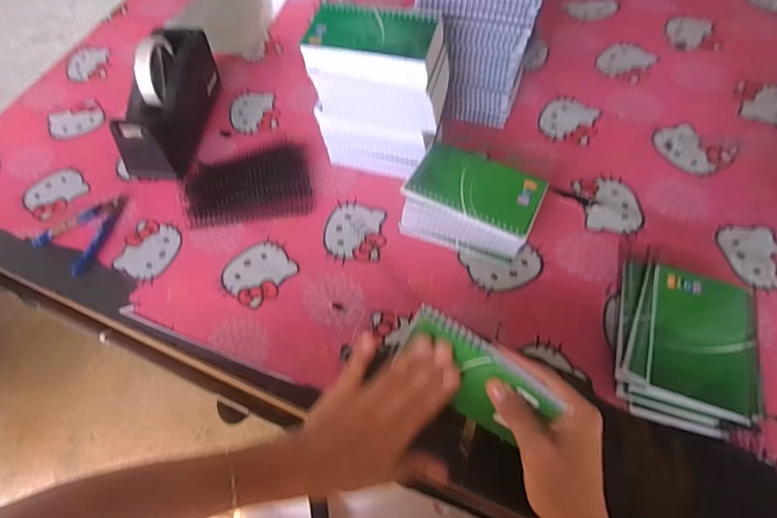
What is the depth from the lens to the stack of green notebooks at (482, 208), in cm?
52.8
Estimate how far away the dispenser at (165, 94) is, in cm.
62.9
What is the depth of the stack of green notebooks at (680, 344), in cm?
44.8
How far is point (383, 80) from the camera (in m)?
0.517
